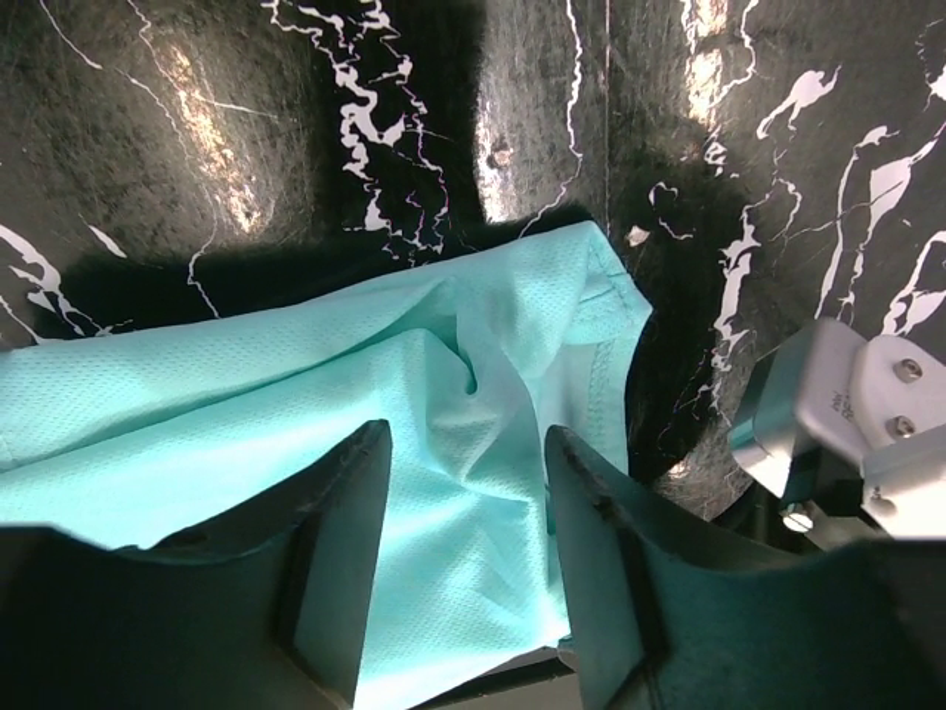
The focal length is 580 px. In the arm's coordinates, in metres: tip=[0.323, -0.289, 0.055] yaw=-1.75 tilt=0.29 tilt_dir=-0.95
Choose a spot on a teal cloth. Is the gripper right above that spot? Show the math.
Teal cloth: at (136, 435)
Spot straight below the gripper: (466, 428)
Offset right in the image ~ -0.088 m
Offset up in the image ~ -0.006 m
Image right, in the arm's axes = (cos(yaw), sin(yaw)) = (cos(-1.75), sin(-1.75)) = (-0.178, -0.984)
Image up, in the arm's axes = (-sin(yaw), cos(yaw)) = (0.984, -0.178)
Move = offset right * image right + offset up * image up = -0.088 * (-0.178, -0.984) + (-0.006) * (0.984, -0.178) = (0.010, 0.088) m
Goal = tip + move = (0.323, -0.289) + (0.010, 0.088) = (0.333, -0.201) m
Distance to move = sqrt(0.010**2 + 0.088**2) = 0.089 m
Lined up (within 0.02 m)? 0.089 >= 0.02, so no
